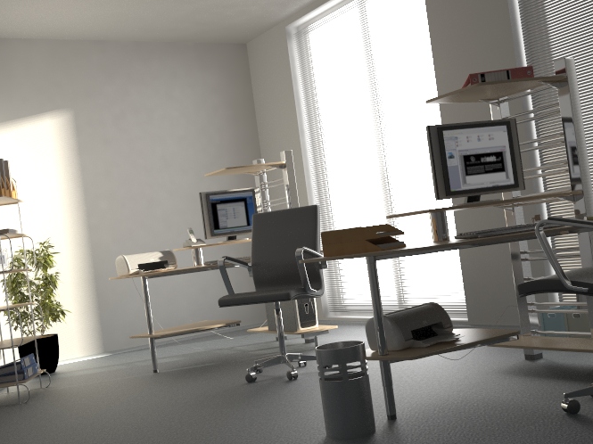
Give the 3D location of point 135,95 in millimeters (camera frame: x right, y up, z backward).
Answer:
(-1574, 1237, -7754)

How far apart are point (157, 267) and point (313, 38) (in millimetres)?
2960

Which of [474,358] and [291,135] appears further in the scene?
[291,135]

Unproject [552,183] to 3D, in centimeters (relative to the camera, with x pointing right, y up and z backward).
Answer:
(171, 26, -530)

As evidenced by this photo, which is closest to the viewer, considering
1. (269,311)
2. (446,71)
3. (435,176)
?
(435,176)

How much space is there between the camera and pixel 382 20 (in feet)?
21.8

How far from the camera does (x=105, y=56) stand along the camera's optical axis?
300 inches

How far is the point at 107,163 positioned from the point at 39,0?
175 centimetres

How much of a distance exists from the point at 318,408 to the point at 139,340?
13.3 ft

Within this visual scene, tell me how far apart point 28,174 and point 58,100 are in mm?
760

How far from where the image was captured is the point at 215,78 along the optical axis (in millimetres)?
8228

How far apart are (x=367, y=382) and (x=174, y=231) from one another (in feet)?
15.9

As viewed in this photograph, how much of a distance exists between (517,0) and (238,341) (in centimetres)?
368

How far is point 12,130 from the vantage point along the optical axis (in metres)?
7.11

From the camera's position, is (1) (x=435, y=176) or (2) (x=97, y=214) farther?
(2) (x=97, y=214)

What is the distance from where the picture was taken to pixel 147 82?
7829mm

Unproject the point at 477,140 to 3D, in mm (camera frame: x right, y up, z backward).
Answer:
(918, 414, -4021)

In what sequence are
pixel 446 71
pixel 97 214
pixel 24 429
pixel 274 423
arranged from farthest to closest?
1. pixel 97 214
2. pixel 446 71
3. pixel 24 429
4. pixel 274 423

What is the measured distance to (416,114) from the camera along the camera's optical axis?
21.5ft

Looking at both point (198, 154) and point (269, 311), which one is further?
point (198, 154)

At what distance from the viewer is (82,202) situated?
7.38 meters

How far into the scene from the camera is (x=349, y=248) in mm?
3547

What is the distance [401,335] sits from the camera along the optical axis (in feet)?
11.4
